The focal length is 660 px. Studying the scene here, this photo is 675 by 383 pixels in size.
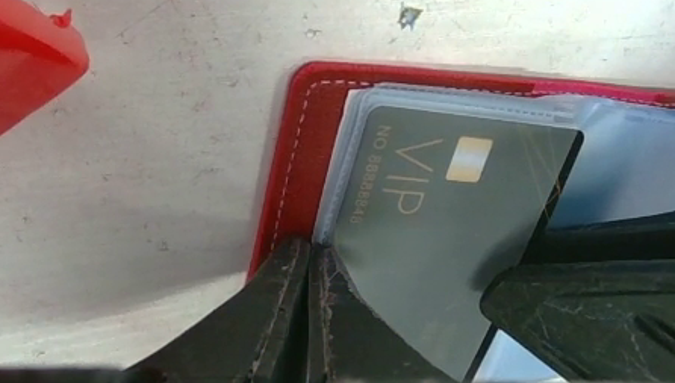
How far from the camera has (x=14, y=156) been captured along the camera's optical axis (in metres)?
0.114

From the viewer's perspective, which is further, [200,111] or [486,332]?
[486,332]

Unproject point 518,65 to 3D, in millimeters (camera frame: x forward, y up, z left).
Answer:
(149, 29, -41)

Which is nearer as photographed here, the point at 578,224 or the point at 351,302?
the point at 351,302

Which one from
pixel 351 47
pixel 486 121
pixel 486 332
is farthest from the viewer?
pixel 486 332

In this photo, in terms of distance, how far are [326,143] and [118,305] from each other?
5.7 cm

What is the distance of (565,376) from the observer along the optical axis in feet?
0.512

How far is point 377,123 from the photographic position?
0.457ft

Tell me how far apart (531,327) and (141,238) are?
9.2 centimetres

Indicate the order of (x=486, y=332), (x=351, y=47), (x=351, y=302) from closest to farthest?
(x=351, y=302), (x=351, y=47), (x=486, y=332)

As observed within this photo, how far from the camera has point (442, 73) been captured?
140 millimetres

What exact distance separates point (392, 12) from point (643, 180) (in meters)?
0.106

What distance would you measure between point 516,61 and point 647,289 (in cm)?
5.8

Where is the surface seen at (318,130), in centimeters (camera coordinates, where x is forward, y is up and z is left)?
(13.6, 1.3, 0.4)

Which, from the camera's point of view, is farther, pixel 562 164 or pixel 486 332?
pixel 486 332

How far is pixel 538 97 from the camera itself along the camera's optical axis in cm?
15.6

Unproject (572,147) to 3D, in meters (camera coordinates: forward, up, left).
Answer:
(0.165, 0.011, -0.059)

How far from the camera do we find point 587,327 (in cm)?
15.0

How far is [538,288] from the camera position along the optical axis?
0.153 metres

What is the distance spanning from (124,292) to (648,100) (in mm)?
141

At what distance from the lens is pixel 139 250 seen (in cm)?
13.7

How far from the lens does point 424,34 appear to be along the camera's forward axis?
134mm
